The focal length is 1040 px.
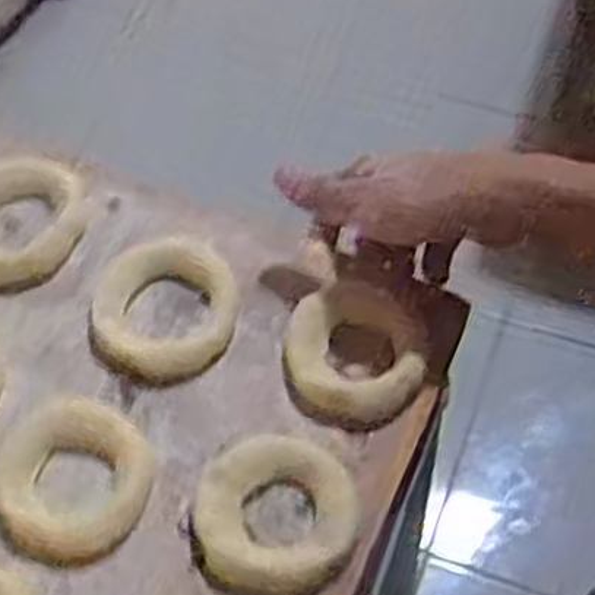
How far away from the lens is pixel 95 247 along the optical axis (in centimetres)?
61.5

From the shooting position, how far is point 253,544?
0.522 metres

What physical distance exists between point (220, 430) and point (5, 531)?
12.2cm

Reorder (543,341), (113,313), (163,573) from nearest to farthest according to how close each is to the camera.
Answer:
1. (163,573)
2. (113,313)
3. (543,341)

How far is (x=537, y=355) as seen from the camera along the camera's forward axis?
163.6cm

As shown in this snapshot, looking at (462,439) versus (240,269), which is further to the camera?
(462,439)

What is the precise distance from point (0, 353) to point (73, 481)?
0.295 ft

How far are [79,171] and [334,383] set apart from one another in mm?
220

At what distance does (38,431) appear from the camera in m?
0.565

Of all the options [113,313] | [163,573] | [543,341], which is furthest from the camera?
[543,341]

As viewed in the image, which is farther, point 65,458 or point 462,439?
point 462,439

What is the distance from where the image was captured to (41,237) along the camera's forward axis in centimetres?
61.3

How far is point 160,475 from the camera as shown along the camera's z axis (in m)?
0.547

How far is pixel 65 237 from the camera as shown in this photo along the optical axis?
61.6cm

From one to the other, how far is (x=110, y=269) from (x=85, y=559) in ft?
0.541

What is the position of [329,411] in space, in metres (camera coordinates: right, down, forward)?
(0.017, 0.061, 0.557)

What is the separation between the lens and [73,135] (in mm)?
2235

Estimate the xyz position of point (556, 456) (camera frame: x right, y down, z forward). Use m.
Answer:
(0.405, 0.250, 1.623)

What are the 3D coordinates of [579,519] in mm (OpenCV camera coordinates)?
(445, 350, 1632)

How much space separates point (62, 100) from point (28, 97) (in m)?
0.080

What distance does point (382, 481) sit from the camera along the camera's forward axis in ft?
1.754

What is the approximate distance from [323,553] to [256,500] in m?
0.048

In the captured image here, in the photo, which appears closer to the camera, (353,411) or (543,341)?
(353,411)
